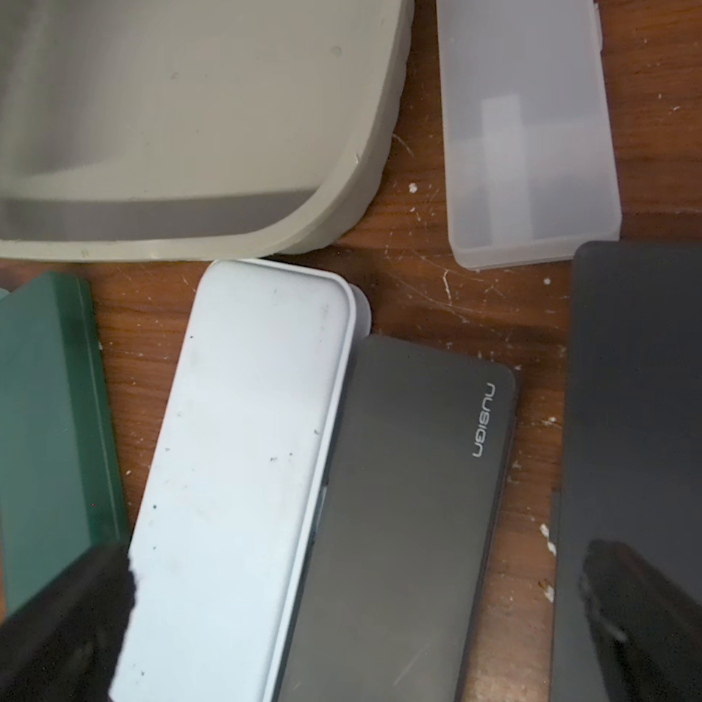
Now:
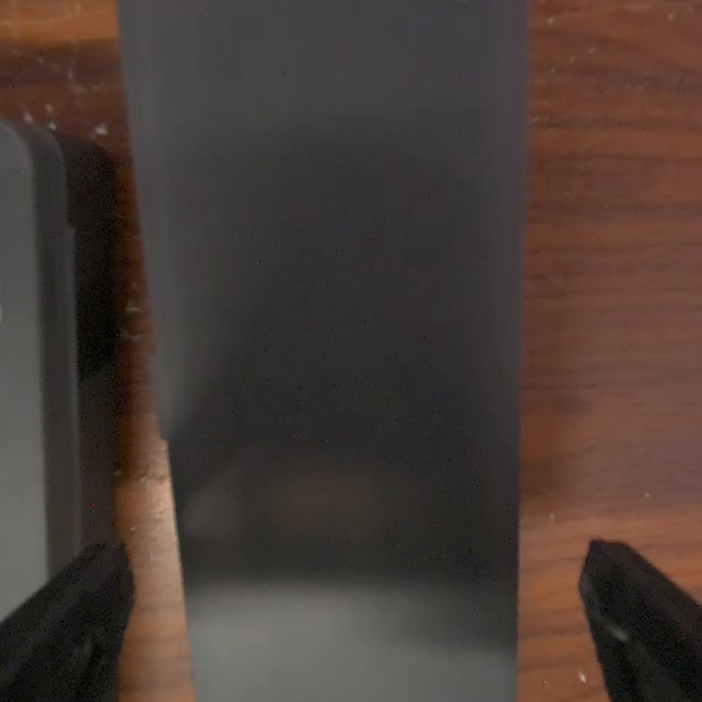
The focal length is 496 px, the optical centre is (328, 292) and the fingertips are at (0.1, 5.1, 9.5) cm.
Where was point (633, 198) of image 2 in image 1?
out of view
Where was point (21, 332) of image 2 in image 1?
[490, 461]
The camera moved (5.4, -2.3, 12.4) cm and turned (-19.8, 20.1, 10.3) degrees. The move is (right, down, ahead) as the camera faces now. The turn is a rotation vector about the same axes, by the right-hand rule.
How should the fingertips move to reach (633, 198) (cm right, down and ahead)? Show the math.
In image 1: out of view, so can't triangulate
Estimated depth ≈ 11.1 cm
Right of the camera = (x - centre x) · depth / focal length = (633 - 328) · 11.1 / 496 = 6.8 cm
Down from the camera = (y - centre y) · depth / focal length = (198 - 292) · 11.1 / 496 = -2.1 cm
From the fingertips = (right, down, depth) - fingertips = (6.8, -2.1, 11.1) - (0.1, 5.1, 9.5) = (6.7, -7.2, 1.6) cm
Between the fingers? no
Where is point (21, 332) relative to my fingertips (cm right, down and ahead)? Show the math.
In image 1: (490, 461)
Lens distortion: small
With the camera's turn undone = (490, 461) rotated by (19.8, -20.1, -10.3) degrees = (317, 265)
Shift in x = 317 - 21 = 296 px
Pixels from centre = 317 - 328 = -11 px
Depth = (focal length · move right - pixels from centre · move ahead) / shift = (496 · 5.4 - (-11) · 12.4) / 296 = (2678.4 - (-136.4)) / 296 = 2814.8 / 296 = 9.5 cm
Right of the camera = (x - centre x) · depth / focal length = (21 - 328) · 9.5 / 496 = -5.9 cm
Down from the camera = (y - centre y) · depth / focal length = (332 - 292) · 9.5 / 496 = 0.8 cm
From the fingertips = (right, down, depth) - fingertips = (-5.9, 0.8, 9.5) - (0.1, 5.1, 9.5) = (-6.0, -4.3, 0.0) cm
Between the fingers? no
